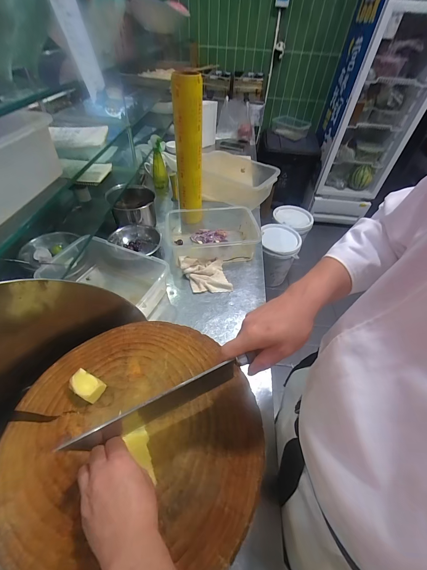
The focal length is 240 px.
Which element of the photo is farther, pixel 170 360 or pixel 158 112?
pixel 158 112

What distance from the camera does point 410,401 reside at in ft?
0.634

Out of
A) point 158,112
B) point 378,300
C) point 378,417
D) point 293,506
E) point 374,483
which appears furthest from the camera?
point 158,112

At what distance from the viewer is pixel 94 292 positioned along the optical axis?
463mm

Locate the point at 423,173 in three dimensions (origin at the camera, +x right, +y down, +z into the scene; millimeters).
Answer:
(1797, -958, 2040)

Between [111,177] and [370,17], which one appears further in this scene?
[370,17]

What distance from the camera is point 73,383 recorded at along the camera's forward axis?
407 mm

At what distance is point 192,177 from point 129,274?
16.04 inches

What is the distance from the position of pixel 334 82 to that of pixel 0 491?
263.5 centimetres

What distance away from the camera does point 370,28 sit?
1.441m

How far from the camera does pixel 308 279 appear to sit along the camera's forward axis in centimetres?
33.1

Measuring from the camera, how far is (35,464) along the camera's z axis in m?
0.358

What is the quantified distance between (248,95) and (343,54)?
69.3cm

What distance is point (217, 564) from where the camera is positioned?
0.301 m

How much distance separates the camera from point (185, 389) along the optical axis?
17.40 inches

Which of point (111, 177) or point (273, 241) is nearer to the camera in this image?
point (111, 177)

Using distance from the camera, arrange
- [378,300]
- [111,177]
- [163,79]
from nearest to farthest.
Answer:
[378,300] < [111,177] < [163,79]

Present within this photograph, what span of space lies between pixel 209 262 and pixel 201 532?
62.8 cm

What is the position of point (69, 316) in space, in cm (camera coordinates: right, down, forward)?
(-29.9, 6.6, 49.6)

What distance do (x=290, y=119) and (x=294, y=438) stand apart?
2618 millimetres

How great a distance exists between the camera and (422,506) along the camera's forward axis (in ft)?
0.482

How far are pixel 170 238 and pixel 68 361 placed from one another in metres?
0.546

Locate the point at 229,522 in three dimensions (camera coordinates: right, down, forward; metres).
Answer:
(0.022, 0.323, 0.325)
